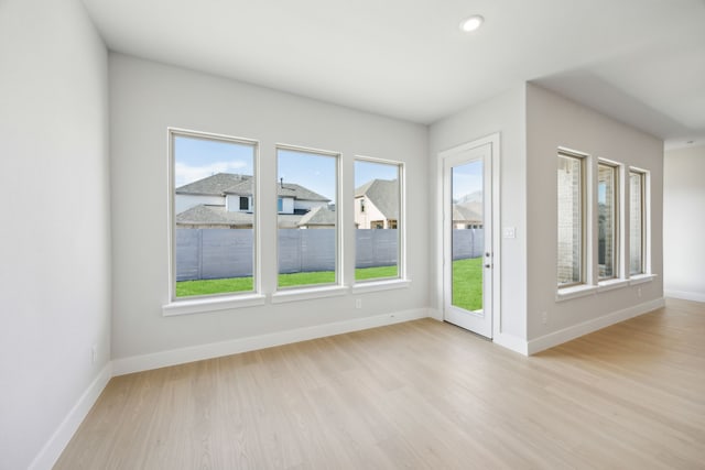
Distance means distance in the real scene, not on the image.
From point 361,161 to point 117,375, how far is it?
3.45 m

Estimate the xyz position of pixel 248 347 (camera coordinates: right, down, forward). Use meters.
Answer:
(-1.12, 1.20, 3.02)

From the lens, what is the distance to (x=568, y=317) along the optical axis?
332 cm

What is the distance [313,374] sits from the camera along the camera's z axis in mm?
2547

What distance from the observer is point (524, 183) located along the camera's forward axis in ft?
9.71

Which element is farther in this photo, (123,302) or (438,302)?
(438,302)

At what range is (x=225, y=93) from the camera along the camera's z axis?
291cm

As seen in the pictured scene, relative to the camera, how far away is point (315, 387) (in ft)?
7.68

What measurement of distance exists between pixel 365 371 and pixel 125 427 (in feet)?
5.86

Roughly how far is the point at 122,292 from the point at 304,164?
224cm

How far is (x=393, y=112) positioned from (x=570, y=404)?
3.54 metres

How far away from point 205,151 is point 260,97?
0.84 meters

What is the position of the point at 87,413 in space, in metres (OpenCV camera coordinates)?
(-1.87, 1.26, 1.99)

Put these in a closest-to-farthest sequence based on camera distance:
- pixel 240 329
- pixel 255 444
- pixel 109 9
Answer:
pixel 255 444
pixel 109 9
pixel 240 329

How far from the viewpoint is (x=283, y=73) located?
2.83m

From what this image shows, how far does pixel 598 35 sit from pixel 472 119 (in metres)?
1.38

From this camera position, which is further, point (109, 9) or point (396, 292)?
point (396, 292)

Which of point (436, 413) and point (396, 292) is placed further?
point (396, 292)

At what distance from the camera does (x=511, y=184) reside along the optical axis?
310cm

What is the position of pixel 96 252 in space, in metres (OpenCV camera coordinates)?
(-1.99, 0.14, 2.18)

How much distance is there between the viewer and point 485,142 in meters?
3.37

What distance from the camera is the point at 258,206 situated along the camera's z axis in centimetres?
310

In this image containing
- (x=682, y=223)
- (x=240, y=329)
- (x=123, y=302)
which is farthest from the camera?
(x=682, y=223)
